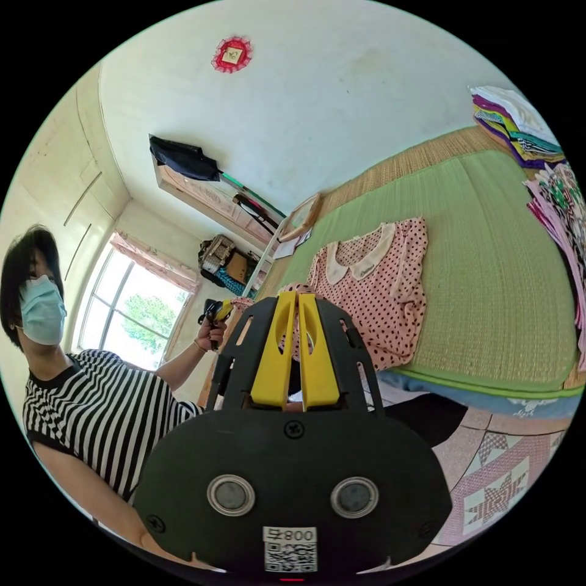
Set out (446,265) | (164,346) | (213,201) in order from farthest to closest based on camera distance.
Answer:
1. (164,346)
2. (213,201)
3. (446,265)

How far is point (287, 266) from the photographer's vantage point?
3.700 feet

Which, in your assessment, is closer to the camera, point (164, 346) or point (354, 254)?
point (354, 254)

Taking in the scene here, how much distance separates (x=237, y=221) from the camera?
6.969 feet

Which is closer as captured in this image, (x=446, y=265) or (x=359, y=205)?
(x=446, y=265)

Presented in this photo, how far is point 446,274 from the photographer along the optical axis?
31.6 centimetres

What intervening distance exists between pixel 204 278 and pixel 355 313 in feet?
9.972

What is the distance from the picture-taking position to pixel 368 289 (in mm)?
496

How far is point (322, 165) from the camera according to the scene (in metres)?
0.936

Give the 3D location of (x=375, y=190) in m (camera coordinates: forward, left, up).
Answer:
(0.704, -0.403, 0.540)

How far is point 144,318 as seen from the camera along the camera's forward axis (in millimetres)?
2414

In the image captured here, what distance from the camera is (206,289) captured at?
292.0cm

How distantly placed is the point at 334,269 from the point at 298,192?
95.6cm

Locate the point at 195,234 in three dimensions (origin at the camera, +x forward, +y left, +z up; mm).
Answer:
(2698, 1835, 1167)

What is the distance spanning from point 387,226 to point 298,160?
880 millimetres

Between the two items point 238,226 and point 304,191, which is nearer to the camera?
point 304,191

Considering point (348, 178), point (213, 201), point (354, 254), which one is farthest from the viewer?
point (213, 201)

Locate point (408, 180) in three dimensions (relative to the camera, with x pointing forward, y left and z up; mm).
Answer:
(539, -492, 513)

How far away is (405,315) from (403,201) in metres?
0.480

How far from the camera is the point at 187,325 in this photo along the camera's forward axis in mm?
2802

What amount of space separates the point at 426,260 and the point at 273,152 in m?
1.206

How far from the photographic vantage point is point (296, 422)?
48mm

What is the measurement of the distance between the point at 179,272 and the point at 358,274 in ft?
9.991
